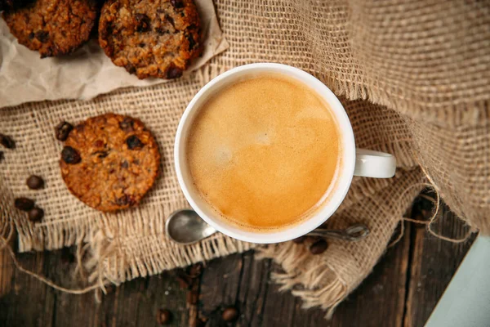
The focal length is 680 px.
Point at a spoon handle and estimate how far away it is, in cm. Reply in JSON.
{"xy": [343, 234], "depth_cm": 40.2}
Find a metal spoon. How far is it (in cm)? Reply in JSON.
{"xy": [201, 229], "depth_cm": 40.2}
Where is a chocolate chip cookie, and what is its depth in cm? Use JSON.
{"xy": [109, 162], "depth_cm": 39.2}
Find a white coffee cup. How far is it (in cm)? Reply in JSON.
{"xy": [344, 176], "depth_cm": 33.4}
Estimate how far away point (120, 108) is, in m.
0.395
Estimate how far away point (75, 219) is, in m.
0.405
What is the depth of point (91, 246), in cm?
40.6
